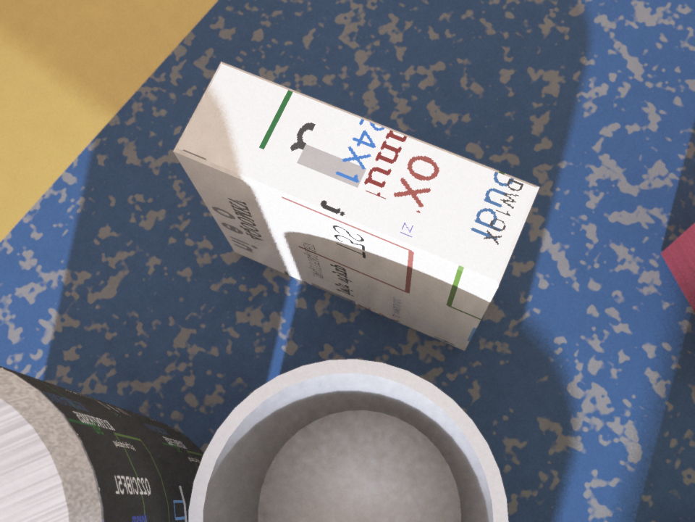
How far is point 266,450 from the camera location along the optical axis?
0.756ft

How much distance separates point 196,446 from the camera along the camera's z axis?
0.825 feet

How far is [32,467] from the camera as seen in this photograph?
13.8cm

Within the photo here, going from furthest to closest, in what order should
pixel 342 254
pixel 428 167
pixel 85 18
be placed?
pixel 85 18, pixel 342 254, pixel 428 167

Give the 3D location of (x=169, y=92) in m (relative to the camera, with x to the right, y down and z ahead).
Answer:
(-0.061, -0.058, 0.291)

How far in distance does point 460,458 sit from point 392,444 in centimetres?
4.5

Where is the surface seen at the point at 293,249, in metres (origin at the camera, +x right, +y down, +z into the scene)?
(-0.015, -0.003, 0.234)

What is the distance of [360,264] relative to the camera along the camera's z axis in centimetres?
21.8

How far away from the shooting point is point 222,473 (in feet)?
0.614

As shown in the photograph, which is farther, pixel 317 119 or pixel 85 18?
pixel 85 18

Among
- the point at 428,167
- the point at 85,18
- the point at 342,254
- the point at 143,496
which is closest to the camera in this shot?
the point at 143,496

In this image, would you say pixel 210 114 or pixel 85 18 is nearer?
pixel 210 114

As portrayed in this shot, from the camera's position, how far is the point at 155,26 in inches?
53.39

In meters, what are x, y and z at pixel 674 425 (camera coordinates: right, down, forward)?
(0.098, 0.049, 0.253)

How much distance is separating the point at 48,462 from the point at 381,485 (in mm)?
130

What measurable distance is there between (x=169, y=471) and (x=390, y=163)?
0.086m

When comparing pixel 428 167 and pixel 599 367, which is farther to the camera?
pixel 599 367

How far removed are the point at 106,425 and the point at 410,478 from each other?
0.110m

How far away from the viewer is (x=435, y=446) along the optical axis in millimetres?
251

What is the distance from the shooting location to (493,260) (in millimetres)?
183

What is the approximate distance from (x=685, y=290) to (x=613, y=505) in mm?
69

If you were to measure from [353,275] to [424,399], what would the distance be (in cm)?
5.6

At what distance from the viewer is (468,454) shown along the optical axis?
0.190 meters
